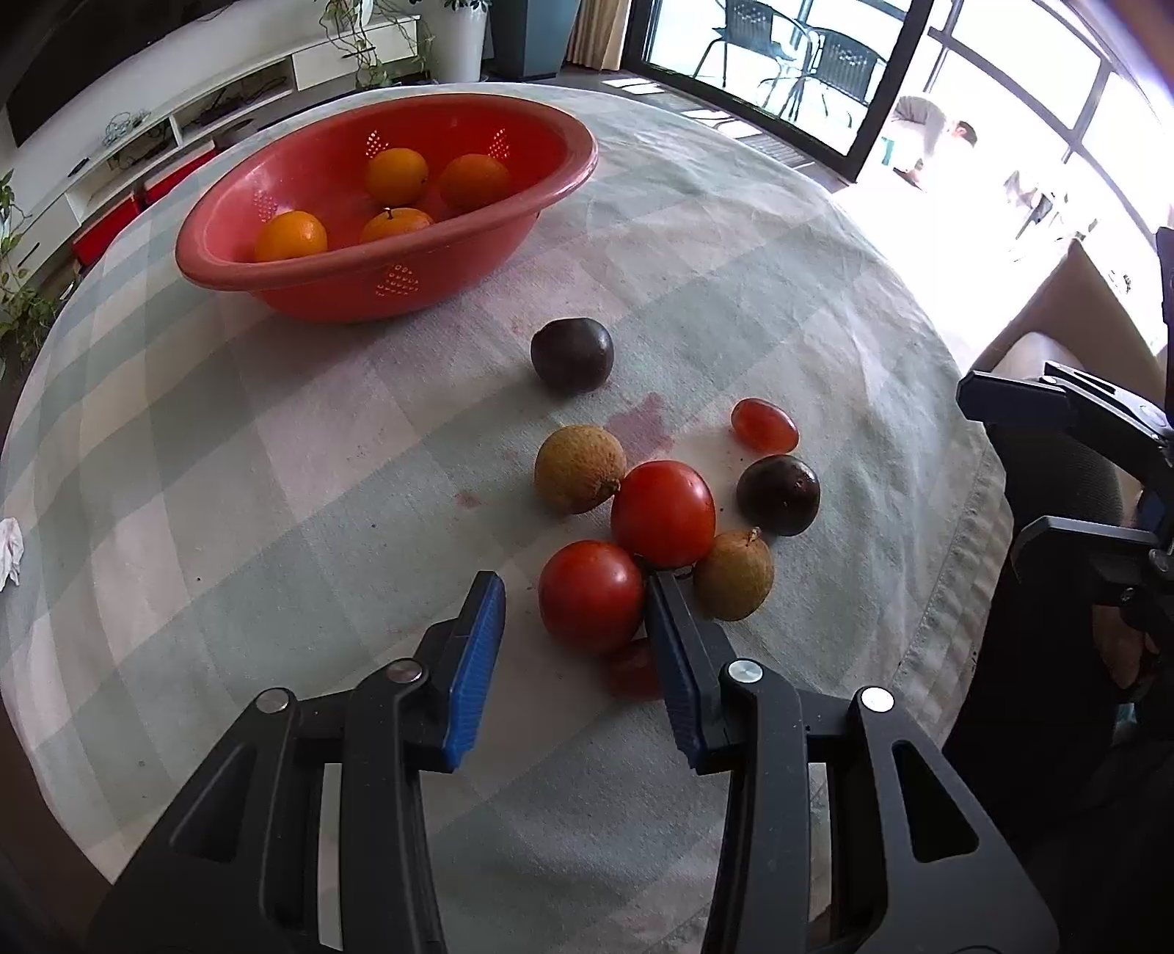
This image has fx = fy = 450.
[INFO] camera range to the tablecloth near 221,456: 141 millimeters
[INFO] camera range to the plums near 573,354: 155 millimeters
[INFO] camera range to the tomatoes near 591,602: 108 millimeters
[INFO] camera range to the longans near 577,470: 130 millimeters
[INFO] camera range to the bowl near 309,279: 110 millimeters
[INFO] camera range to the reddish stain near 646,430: 166 millimeters
